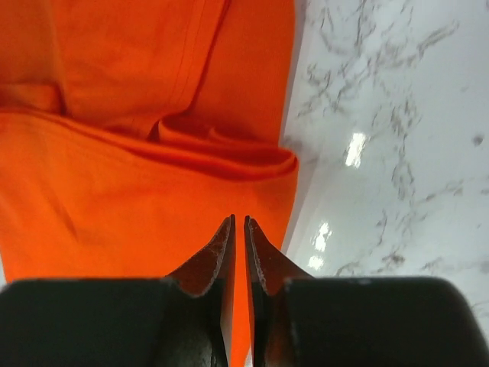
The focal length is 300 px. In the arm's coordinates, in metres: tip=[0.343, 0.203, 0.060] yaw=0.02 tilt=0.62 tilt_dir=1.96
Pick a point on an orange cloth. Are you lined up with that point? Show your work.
Orange cloth: at (111, 193)
Going straight down, the gripper lands at: (254, 201)
Offset right in the picture ≈ -0.104 m
Offset up in the picture ≈ -0.002 m
Picture right, in the arm's axes = (cos(yaw), sin(yaw)) = (cos(0.02), sin(0.02)) = (1.000, 0.020)
Picture up, in the arm's axes = (-sin(yaw), cos(yaw)) = (-0.020, 1.000)
Move = offset right × picture right + offset up × picture up = -0.104 × (1.000, 0.020) + (-0.002) × (-0.020, 1.000) = (-0.104, -0.004) m
Target = tip + move = (0.343, 0.203) + (-0.104, -0.004) = (0.239, 0.199) m
Length of the move = √((-0.104)² + (-0.004)²) = 0.104 m
Lined up (within 0.02 m)? 0.104 ≥ 0.02, so no
